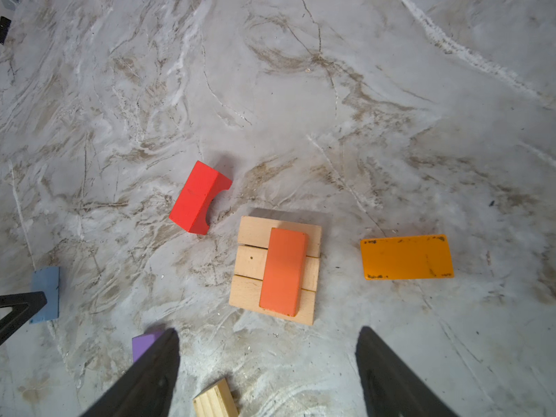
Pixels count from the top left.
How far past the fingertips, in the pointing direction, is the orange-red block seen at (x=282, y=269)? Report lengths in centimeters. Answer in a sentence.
To be level with the orange-red block seen at (x=282, y=269), the gripper must still advance 8.2 cm.
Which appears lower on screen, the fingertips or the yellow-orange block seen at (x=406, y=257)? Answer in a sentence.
The fingertips are lower in the picture.
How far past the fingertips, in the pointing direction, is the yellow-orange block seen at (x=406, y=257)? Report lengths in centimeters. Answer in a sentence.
To be level with the yellow-orange block seen at (x=406, y=257), the gripper must still advance 7.5 cm.
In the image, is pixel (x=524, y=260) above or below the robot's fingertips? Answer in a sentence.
Pixel (x=524, y=260) appears above the robot's fingertips in the image.
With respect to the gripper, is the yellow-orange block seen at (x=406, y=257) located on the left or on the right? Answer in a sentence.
Aligning the TCP with the yellow-orange block seen at (x=406, y=257) requires a shift to the right.
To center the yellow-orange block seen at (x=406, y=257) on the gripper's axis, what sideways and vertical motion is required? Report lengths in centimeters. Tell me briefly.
Move 10.3 cm right and 2.1 cm down.
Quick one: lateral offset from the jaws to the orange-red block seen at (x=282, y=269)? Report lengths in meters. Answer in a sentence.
With respect to the gripper tips, the lateral displacement of the orange-red block seen at (x=282, y=269) is 0.013 m right.
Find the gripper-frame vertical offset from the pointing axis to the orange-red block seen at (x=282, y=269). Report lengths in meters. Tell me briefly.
Move the gripper 0.038 m down.
